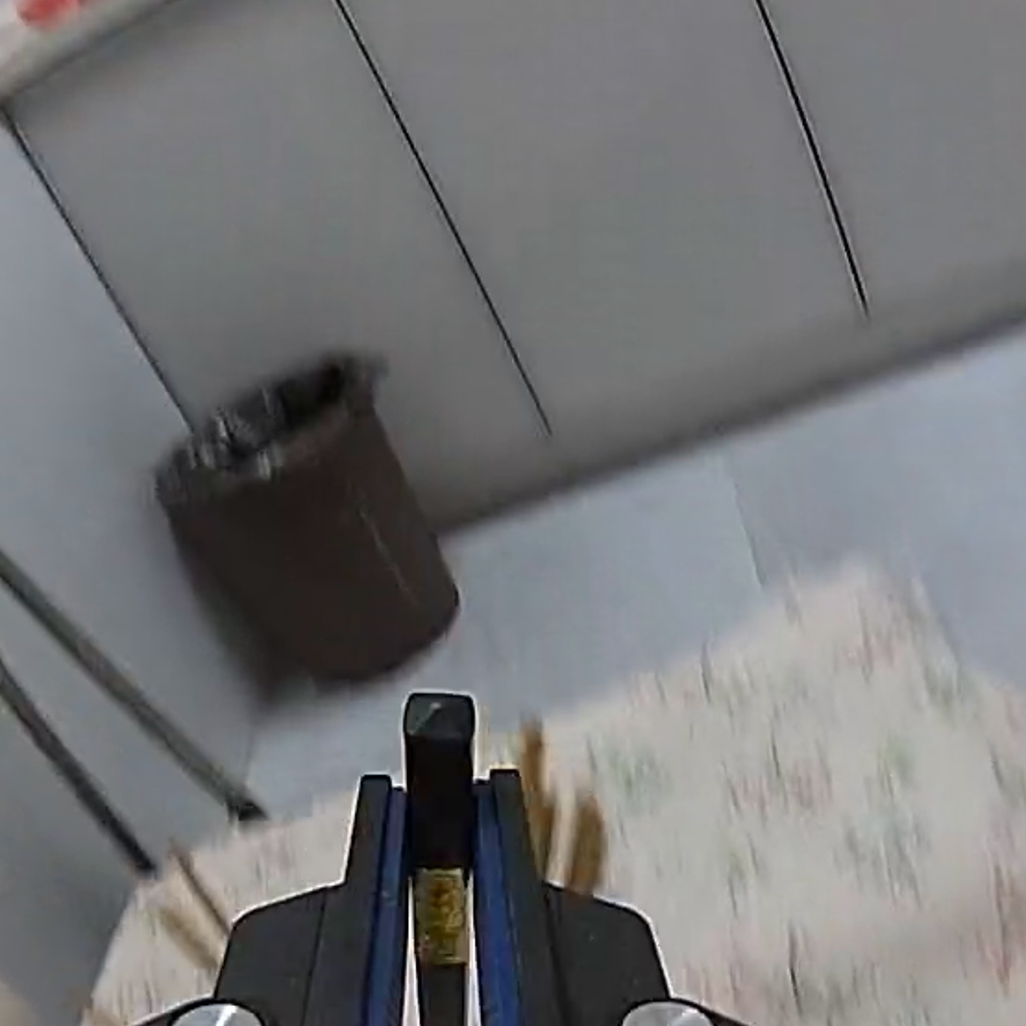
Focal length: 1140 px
Left or right: which direction should I push the floral cloth at (866, 851) to close its gap with the photo's centre line? left
Pulling the floral cloth at (866, 851) to centre it in the picture: is the leading edge its left or right side? left
Pulling the dark bin at (291, 501) toward the side edge of the photo it's farthest from: right or left? right
